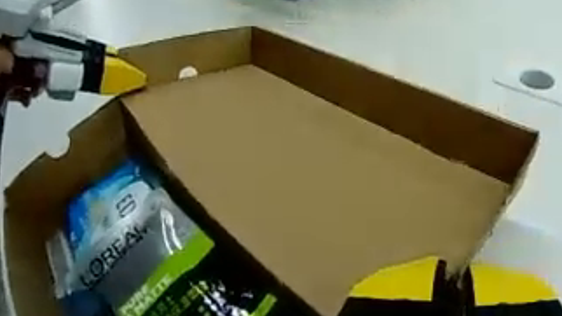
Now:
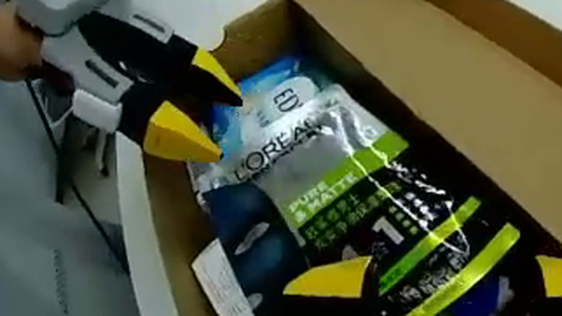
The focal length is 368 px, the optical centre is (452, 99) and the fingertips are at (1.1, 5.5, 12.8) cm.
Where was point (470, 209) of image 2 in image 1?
[268, 305]
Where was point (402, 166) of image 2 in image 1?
[209, 265]
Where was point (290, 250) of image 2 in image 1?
out of view
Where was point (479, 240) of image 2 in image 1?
out of view
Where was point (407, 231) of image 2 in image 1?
out of view
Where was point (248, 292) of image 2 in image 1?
out of view
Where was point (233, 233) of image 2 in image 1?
out of view
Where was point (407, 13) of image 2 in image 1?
[236, 87]
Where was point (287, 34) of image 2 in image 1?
[125, 138]
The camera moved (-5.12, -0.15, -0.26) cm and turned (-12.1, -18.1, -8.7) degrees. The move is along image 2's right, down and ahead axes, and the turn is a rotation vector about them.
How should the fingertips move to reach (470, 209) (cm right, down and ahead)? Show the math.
Match in image 1: (268, 305)
Lens distortion: too large to triangulate
Depth ≈ 16.0 cm
Right of the camera = (x − centre x) × depth / focal length = (470 − 452) × 16.0 / 368 = 0.8 cm
Down from the camera = (y − centre y) × depth / focal length = (209 − 99) × 16.0 / 368 = 4.8 cm
From the fingertips = (right, down, depth) − fingertips = (0.8, 4.8, 16.0) − (1.1, 5.5, 12.8) = (-0.3, -0.7, 3.2) cm
Between the fingers? no
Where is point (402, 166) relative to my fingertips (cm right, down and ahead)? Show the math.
Match in image 1: (209, 265)
Lens distortion: too large to triangulate
Depth ≈ 18.3 cm
Right of the camera = (x − centre x) × depth / focal length = (402 − 452) × 18.3 / 368 = -2.5 cm
Down from the camera = (y − centre y) × depth / focal length = (166 − 99) × 18.3 / 368 = 3.3 cm
From the fingertips = (right, down, depth) − fingertips = (-2.5, 3.3, 18.3) − (1.1, 5.5, 12.8) = (-3.6, -2.2, 5.5) cm
Between the fingers? no
